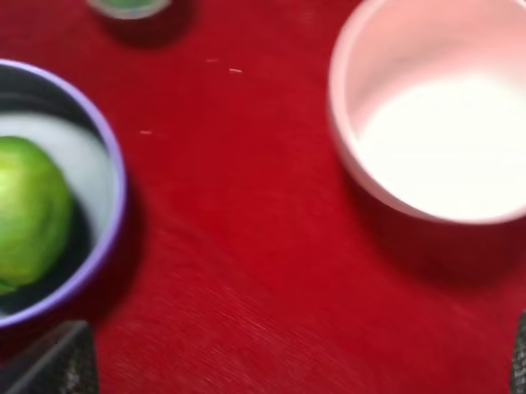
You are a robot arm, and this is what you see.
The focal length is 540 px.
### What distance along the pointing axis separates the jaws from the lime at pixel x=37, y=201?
15.3 centimeters or so.

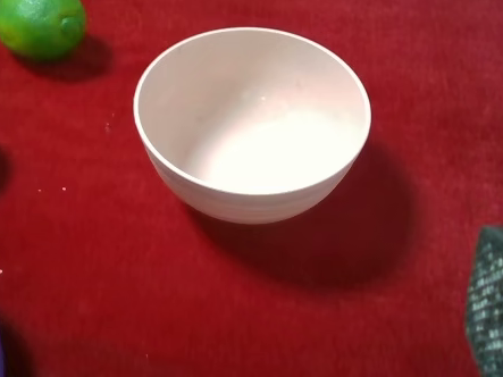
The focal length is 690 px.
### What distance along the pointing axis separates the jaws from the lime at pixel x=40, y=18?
41.6 centimeters or so.

